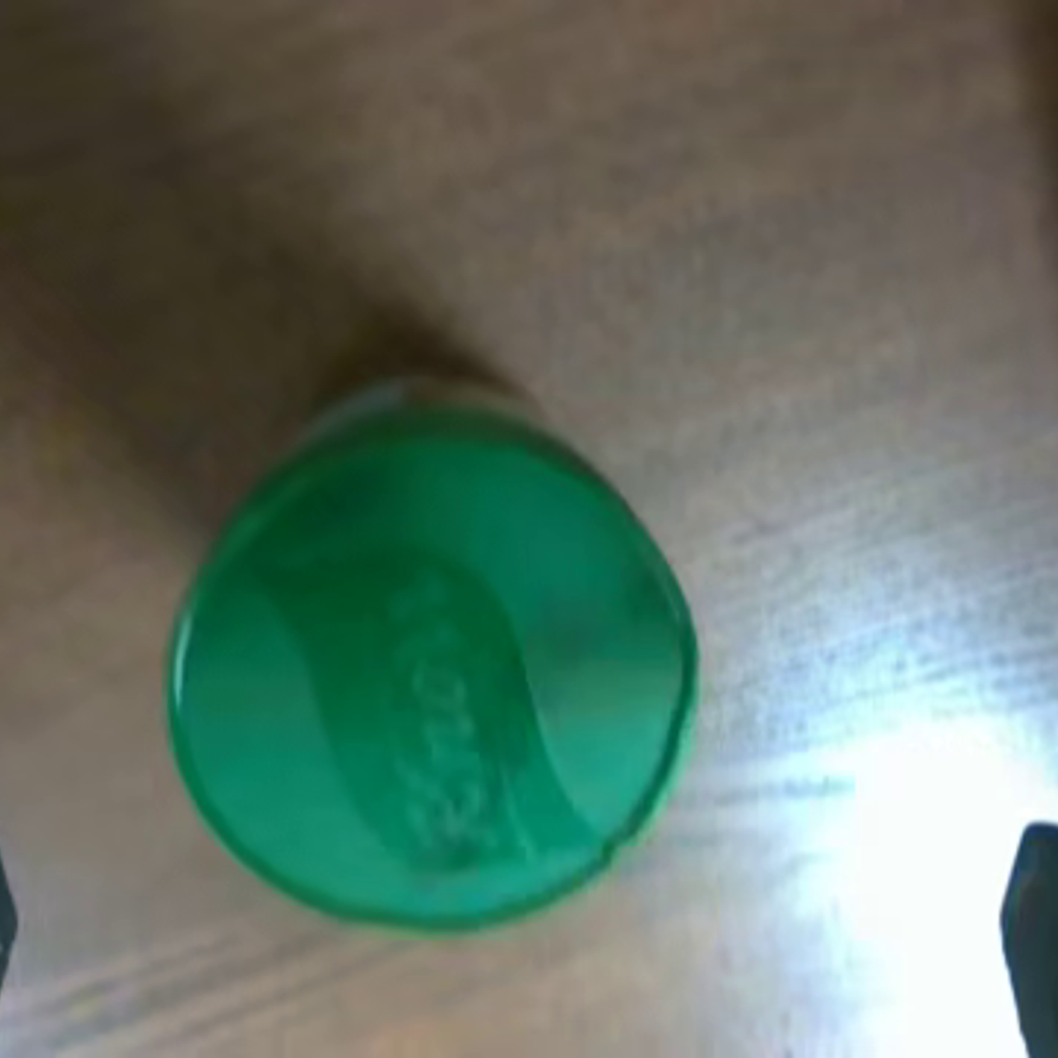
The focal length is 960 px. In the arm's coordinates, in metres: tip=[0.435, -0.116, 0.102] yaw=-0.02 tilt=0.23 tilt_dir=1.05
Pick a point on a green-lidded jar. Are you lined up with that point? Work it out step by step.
Green-lidded jar: pixel (430, 689)
Where the gripper would land: (495, 765)
Gap right in the picture ≈ -0.007 m
Gap up in the picture ≈ 0.011 m
Picture right, in the arm's axes = (cos(yaw), sin(yaw)) = (cos(-0.02), sin(-0.02)) = (1.000, -0.020)
Picture up, in the arm's axes = (-sin(yaw), cos(yaw)) = (0.020, 1.000)
Move = gap right × picture right + gap up × picture up = -0.007 × (1.000, -0.020) + 0.011 × (0.020, 1.000) = (-0.007, 0.011) m
New position = tip + move = (0.435, -0.116) + (-0.007, 0.011) = (0.428, -0.105) m
Length of the move = √((-0.007)² + 0.011²) = 0.013 m
Lined up (within 0.02 m)? 0.013 < 0.02, so yes
